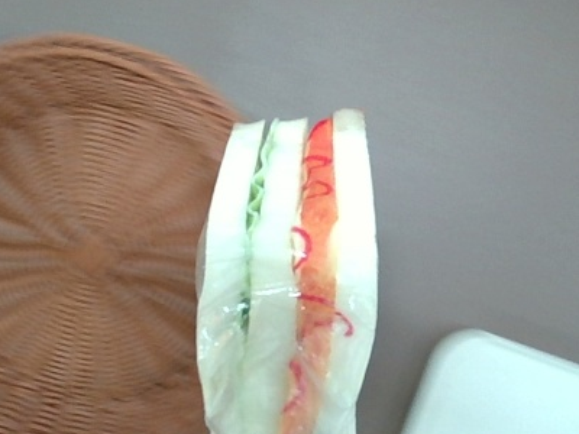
Give the pixel coordinates of the empty basket.
Answer:
(29,248)
The surface at (38,245) and the surface at (38,155): distance? Tell me briefly.
Answer:
approx 0.065 m
Find a sandwich and give the pixel.
Answer:
(288,320)
Give an estimate of the distance between the surface at (514,117) and the surface at (142,413). Tell me briefly.
Answer:
Best guess: 0.353 m.
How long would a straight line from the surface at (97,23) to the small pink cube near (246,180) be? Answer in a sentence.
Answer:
I can't see the small pink cube here.
